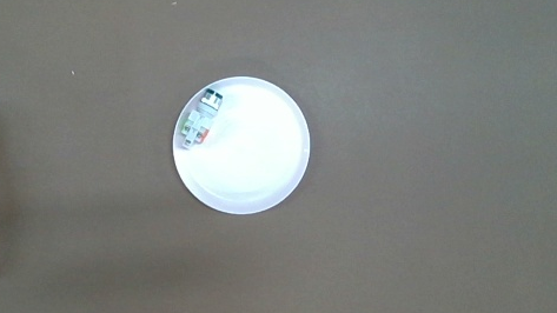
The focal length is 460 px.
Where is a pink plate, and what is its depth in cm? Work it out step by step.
Location: (257, 161)
Opposite edges: (172, 145), (310, 145)
Size in pixels = 310 − 172 = 138 px
Real size ≈ 18.6 cm
Distance = focal length × real size ÷ size in pixels = 460 × 18.6 ÷ 138 = 62.0 cm
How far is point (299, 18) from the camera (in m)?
0.608
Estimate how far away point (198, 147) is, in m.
0.622
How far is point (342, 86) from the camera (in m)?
0.618
